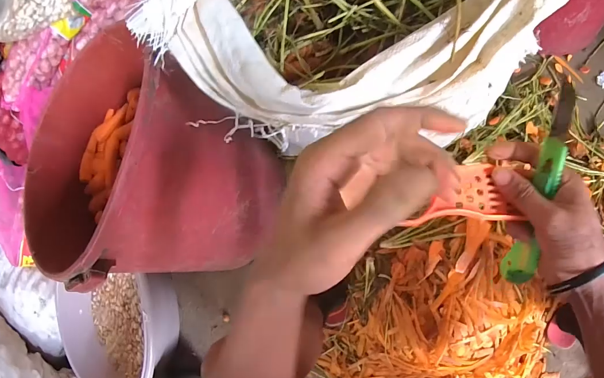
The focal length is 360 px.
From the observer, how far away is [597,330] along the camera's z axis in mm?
183

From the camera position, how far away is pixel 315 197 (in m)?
0.184

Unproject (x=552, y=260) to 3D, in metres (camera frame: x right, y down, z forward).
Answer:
(0.181, 0.051, 0.208)

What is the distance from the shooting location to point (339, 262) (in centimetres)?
17.4

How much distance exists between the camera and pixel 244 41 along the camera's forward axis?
35.0 cm

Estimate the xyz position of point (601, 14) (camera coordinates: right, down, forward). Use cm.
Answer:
(64.1, -45.2, 53.2)

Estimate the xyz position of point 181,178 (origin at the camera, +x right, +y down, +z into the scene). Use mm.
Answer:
(-187, -19, 524)

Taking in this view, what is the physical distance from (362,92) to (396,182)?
0.173 m

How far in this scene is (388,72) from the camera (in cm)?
30.6

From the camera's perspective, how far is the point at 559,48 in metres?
0.696

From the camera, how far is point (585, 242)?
0.184 metres

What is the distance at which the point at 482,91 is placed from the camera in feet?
1.347

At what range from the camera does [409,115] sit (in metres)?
0.173
